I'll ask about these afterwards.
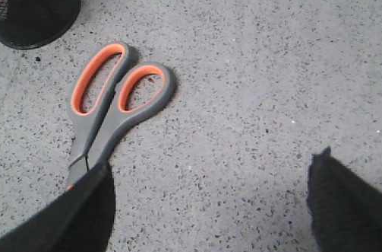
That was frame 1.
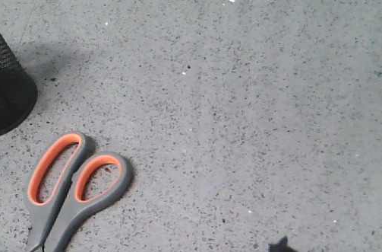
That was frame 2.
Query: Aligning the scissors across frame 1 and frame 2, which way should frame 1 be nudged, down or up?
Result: down
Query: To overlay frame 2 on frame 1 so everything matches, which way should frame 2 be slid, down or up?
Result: up
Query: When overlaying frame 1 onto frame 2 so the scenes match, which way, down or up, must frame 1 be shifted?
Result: down
